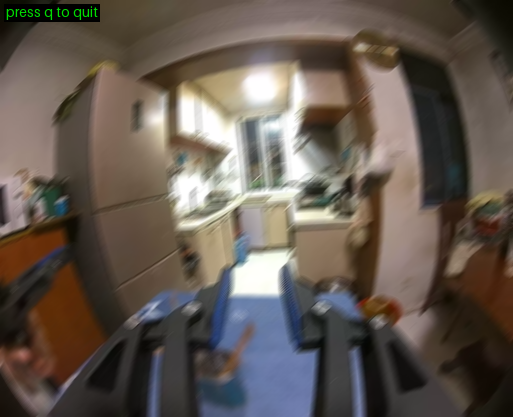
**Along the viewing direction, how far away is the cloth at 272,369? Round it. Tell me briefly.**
0.36 meters or so.

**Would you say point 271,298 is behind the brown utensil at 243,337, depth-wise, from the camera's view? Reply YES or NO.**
YES

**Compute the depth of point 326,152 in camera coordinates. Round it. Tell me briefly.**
About 1.86 meters.

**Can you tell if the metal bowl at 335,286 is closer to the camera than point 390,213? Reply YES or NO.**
NO

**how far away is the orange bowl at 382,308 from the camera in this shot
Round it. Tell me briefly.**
The camera is 0.96 meters from the orange bowl at 382,308.

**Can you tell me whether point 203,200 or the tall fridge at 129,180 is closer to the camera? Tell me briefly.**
The tall fridge at 129,180 is closer.

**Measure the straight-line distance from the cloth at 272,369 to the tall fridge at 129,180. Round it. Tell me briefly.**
Close to 0.95 meters.

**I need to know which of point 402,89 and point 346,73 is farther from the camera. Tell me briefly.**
Point 346,73 is deeper.

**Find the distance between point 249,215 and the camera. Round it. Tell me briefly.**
About 3.00 meters.

